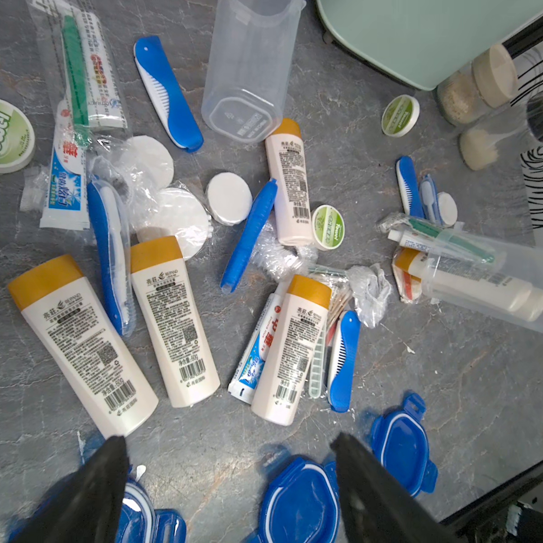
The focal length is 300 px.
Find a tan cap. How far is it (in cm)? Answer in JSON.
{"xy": [58, 272], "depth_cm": 19.6}
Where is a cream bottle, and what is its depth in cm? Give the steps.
Position in the image: (55, 298)
Edge pixels: (35, 267), (139, 425)
Apparent size = √((139 − 35)² + (425 − 267)²) = 189 px
Real size ≈ 11.8 cm
Distance from the camera = focal length × real size ÷ apparent size = 300 × 11.8 ÷ 189 = 18.7 cm
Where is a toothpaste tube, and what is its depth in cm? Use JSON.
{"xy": [242, 387], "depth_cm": 26.2}
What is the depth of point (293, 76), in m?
0.348
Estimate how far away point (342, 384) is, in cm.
30.9
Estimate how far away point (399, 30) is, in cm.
35.0
